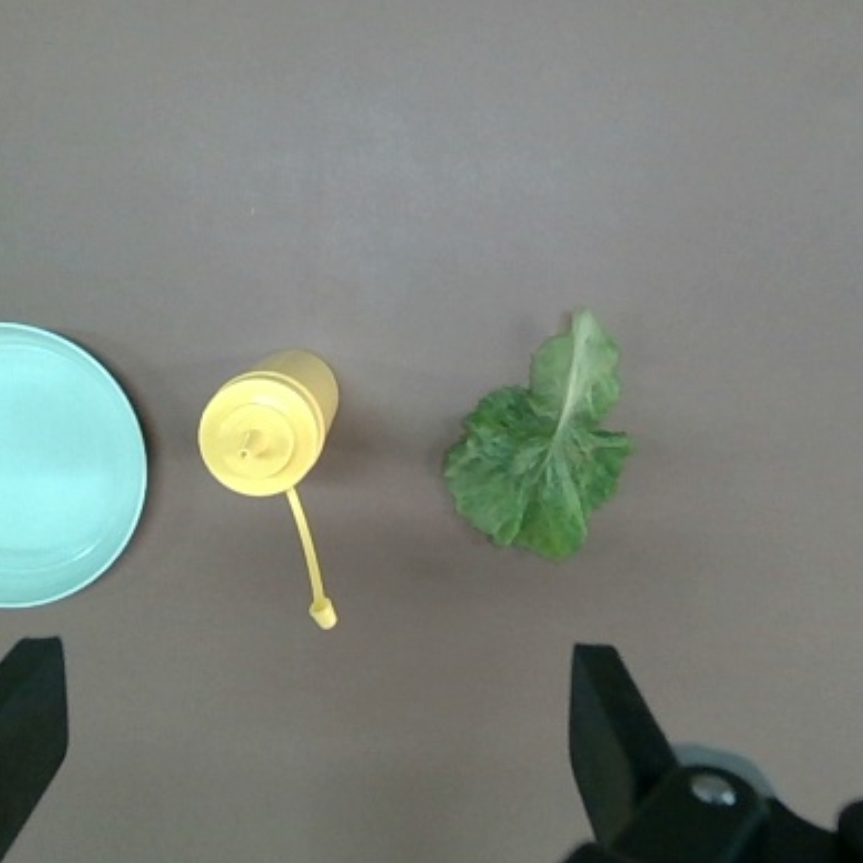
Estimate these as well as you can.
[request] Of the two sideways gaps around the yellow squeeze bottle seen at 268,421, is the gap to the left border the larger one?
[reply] No
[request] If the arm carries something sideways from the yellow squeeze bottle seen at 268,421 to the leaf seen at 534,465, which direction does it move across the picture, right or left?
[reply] Right
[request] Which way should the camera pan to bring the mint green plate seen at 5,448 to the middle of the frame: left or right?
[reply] Left
